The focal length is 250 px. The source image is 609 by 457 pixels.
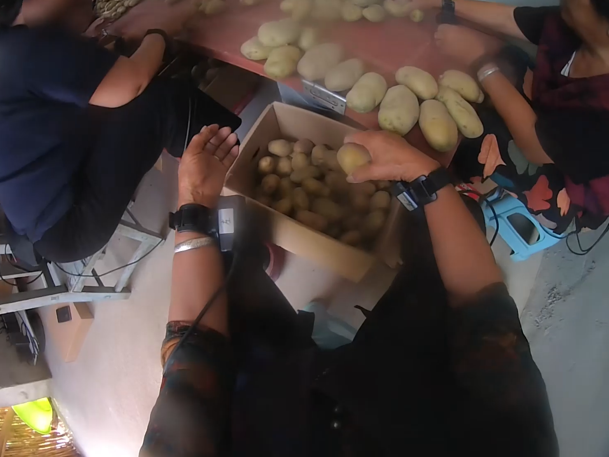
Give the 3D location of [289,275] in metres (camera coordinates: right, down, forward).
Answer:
(-0.047, 0.149, 0.790)

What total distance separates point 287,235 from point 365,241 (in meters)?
0.206

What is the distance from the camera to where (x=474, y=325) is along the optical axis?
0.210 metres

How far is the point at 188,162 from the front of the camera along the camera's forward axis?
299 millimetres

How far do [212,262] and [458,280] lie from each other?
0.307 m

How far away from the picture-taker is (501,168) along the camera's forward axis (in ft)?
1.357

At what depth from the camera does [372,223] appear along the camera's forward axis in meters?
0.604

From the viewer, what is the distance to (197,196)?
0.306 m

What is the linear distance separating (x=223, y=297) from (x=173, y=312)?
68 millimetres

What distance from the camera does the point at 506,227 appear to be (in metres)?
0.674

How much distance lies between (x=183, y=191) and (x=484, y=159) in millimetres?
555

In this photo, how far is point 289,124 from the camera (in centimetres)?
68.8

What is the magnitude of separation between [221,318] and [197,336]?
1.74 inches

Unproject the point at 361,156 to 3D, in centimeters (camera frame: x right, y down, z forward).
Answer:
(8.0, -10.2, 34.5)

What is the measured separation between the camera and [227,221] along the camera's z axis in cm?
30.2

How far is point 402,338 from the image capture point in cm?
29.8

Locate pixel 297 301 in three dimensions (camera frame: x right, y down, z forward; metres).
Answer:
(-0.022, 0.235, 0.793)
